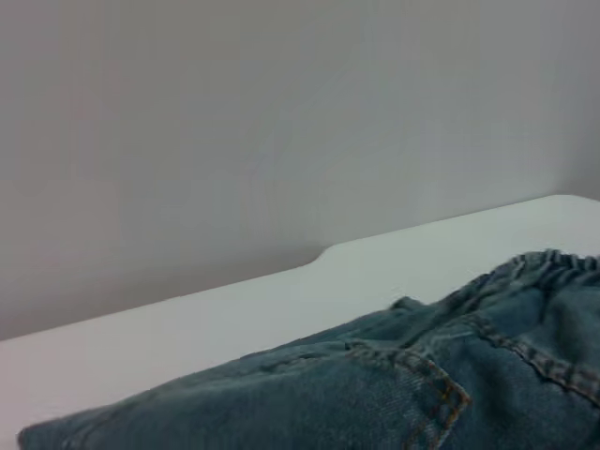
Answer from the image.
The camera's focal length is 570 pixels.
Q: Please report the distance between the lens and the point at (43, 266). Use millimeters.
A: approx. 352 millimeters
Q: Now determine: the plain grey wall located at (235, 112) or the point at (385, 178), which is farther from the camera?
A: the point at (385, 178)
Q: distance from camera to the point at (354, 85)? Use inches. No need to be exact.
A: approx. 18 inches
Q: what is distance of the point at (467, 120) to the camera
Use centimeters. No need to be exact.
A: approx. 55 centimeters
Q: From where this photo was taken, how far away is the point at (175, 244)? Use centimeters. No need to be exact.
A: approx. 40 centimeters
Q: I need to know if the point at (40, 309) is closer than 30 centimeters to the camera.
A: no
